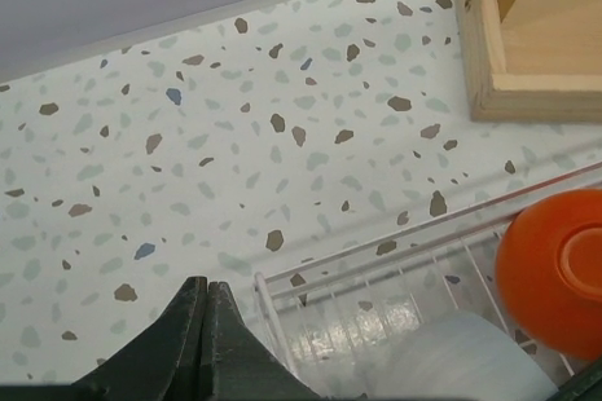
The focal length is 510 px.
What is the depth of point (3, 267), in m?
0.43
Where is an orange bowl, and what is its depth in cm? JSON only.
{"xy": [568, 261], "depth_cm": 29.3}
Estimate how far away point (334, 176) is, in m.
0.44
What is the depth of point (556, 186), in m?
0.42
